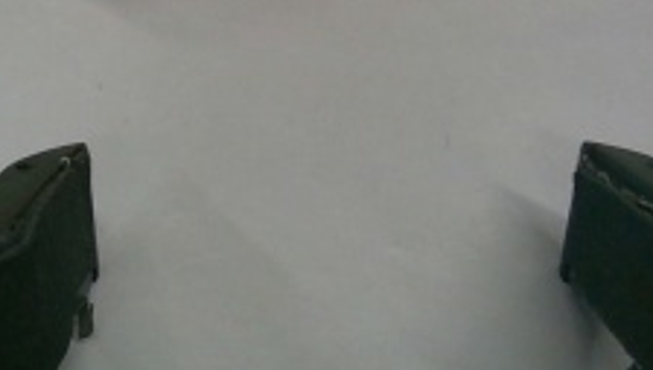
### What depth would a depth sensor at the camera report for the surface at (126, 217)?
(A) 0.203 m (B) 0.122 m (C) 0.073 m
B

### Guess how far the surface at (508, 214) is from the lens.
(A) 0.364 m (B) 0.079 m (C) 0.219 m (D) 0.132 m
D

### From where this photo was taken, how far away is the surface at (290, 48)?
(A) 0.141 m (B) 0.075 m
A

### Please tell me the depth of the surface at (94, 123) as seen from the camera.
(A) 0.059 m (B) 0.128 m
B

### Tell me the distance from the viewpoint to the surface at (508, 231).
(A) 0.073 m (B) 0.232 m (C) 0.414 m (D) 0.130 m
D

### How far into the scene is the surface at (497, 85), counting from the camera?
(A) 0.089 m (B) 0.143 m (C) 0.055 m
B

